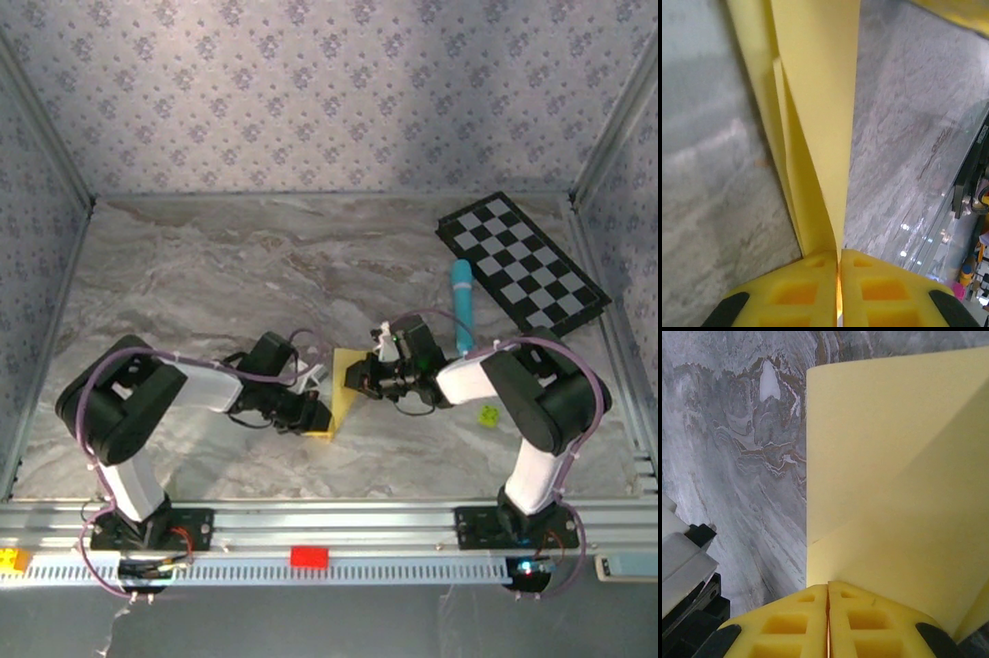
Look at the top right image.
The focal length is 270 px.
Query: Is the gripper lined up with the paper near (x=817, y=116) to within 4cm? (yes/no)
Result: No.
